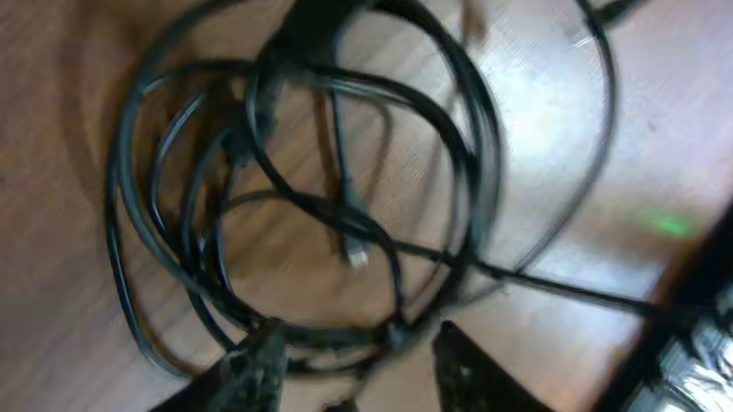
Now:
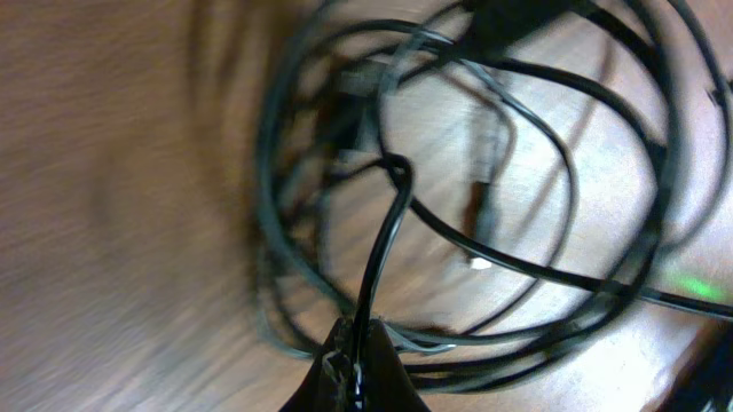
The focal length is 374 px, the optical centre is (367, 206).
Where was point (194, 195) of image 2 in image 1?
[22, 238]
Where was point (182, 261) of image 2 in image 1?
[30, 300]
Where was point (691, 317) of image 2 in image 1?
[645, 262]
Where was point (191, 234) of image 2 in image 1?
[32, 274]
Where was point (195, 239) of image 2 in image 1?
[37, 278]
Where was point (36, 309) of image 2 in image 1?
out of view
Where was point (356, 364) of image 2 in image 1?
on the gripper
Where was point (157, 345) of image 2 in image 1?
[26, 379]
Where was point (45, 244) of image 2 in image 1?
out of view
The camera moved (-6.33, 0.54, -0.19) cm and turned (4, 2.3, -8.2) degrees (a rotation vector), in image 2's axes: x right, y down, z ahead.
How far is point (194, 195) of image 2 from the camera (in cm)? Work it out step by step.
Same point in image 1: (22, 238)
Lens distortion: small
Without the rotation = (22, 238) rotated by (-4, -2.3, 8.2) degrees = (-11, 213)
Disparity in x = -11 - 194 = -205 px
Pixels from centre = -11 - 367 = -378 px
Depth = (focal length * move right - pixels from centre * move ahead) / disparity = (374 * (-6.33) - (-378) * (-0.19)) / (-205) = (-2367.42 - 71.82) / (-205) = -2439.24 / (-205) = 11.9 cm
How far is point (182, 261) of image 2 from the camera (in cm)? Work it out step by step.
Same point in image 1: (30, 300)
Lens distortion: small
Without the rotation = (30, 300) rotated by (-4, -2.3, 8.2) degrees = (-17, 279)
Disparity in x = -17 - 182 = -199 px
Pixels from centre = -17 - 367 = -384 px
Depth = (focal length * move right - pixels from centre * move ahead) / disparity = (374 * (-6.33) - (-384) * (-0.19)) / (-199) = (-2367.42 - 72.96) / (-199) = -2440.38 / (-199) = 12.3 cm
